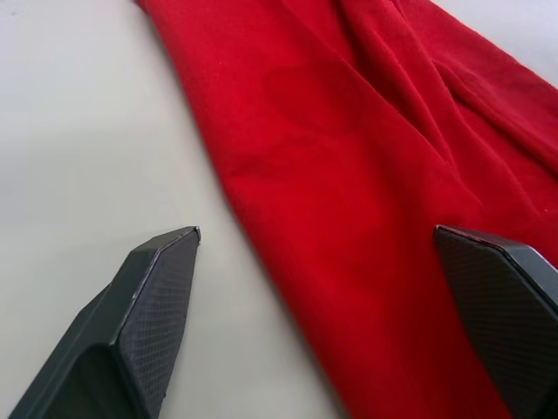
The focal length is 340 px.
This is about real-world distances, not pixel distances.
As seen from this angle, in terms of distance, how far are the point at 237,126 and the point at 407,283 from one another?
0.07 metres

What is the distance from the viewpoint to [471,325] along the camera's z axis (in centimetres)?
7.9

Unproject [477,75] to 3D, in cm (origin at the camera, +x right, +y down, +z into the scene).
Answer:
(8.4, -5.6, 14.3)

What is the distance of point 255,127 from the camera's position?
0.12m

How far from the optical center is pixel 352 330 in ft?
0.28

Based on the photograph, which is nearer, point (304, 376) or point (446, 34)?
point (304, 376)

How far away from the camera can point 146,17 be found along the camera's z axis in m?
0.16

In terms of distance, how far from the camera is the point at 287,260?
0.303ft

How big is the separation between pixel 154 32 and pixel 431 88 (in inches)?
4.84

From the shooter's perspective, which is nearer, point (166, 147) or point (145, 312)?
point (145, 312)

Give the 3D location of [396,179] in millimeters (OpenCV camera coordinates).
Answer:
(37, -9, 109)

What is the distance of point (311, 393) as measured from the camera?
0.09m

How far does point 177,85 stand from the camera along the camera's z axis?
0.14 m

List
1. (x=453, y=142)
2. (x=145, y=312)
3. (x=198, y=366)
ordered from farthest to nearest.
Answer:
(x=453, y=142)
(x=198, y=366)
(x=145, y=312)

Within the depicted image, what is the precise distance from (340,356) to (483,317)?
0.03 meters

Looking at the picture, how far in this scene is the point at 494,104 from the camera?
5.26 inches

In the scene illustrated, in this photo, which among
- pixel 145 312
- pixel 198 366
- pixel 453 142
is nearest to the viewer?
pixel 145 312

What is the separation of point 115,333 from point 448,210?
0.09 meters

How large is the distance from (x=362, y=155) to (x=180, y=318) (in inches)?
2.97

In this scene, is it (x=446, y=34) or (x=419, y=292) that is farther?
(x=446, y=34)

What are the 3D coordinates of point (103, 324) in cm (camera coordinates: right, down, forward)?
(-3.0, 2.0, 5.8)

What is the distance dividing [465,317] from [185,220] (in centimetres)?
8.4

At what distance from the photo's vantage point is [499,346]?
0.233 feet
